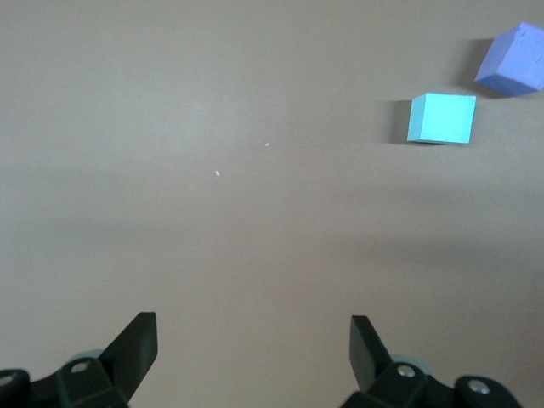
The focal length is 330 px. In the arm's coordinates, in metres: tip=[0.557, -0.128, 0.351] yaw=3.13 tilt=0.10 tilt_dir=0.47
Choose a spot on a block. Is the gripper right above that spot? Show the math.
Block: pixel (440, 116)
Spot straight below the gripper: (289, 216)
Offset right in the image: about 0.199 m
Offset up in the image: about 0.138 m
Image right, in the arm's axes = (cos(yaw), sin(yaw)) = (cos(3.13), sin(3.13)) = (-1.000, 0.012)
Image up, in the arm's axes = (-sin(yaw), cos(yaw)) = (-0.012, -1.000)
Move = offset right * image right + offset up * image up = 0.199 * (-1.000, 0.012) + 0.138 * (-0.012, -1.000) = (-0.201, -0.136) m
New position = tip + move = (0.557, -0.128) + (-0.201, -0.136) = (0.356, -0.264) m
Distance to move = sqrt((-0.201)^2 + (-0.136)^2) = 0.243 m
Lined up (within 0.02 m)? 0.243 >= 0.02, so no
